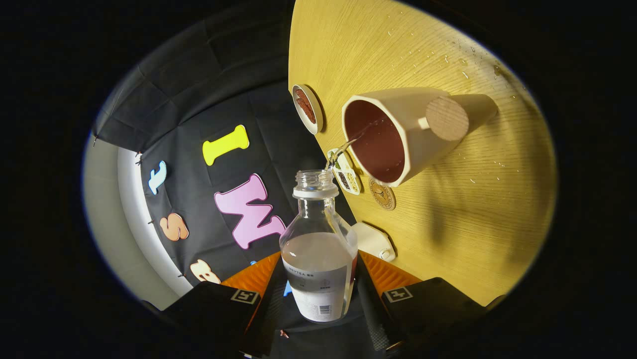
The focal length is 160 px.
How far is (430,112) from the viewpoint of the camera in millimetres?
56

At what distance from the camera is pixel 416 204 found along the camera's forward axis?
256mm

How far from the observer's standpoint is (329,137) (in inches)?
21.06

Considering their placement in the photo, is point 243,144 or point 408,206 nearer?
point 408,206

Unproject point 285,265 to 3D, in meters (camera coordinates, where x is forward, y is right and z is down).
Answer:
(0.110, -0.030, 0.070)

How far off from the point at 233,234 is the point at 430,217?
0.843m

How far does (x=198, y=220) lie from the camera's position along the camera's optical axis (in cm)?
70.5

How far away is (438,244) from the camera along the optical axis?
22.6cm

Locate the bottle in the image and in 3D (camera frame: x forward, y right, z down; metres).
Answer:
[318,259], at (0.100, -0.003, 0.057)

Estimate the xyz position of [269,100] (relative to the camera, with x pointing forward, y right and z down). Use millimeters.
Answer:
(795, -315, -573)

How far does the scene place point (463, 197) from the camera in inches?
5.91

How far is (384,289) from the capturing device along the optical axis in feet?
0.248

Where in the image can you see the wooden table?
(477, 229)

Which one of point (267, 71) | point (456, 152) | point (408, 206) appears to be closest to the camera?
point (456, 152)

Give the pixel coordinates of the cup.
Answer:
(398, 132)

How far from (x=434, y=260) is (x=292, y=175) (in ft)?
2.256

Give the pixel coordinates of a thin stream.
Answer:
(343, 149)

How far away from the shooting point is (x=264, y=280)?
89 millimetres

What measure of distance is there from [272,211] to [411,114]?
0.754 meters

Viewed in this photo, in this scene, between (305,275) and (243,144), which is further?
(243,144)

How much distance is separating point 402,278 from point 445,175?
0.532 ft
